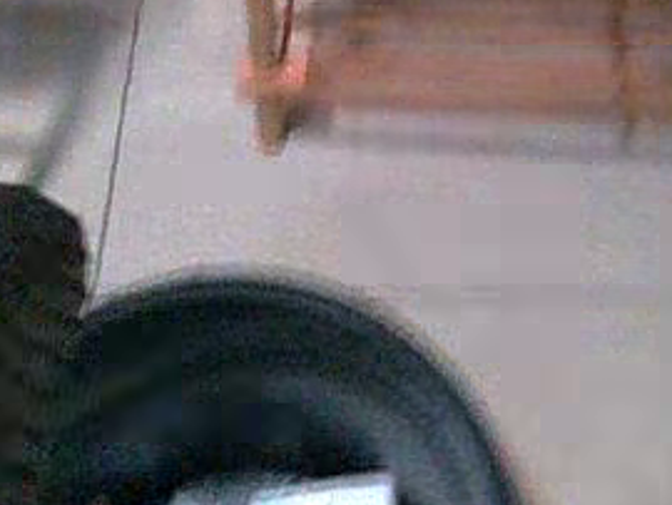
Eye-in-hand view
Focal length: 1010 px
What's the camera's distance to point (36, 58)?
That's 84.4 cm.
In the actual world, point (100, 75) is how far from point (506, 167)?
Around 34.4 cm, point to point.
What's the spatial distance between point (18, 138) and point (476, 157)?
~37.0 cm
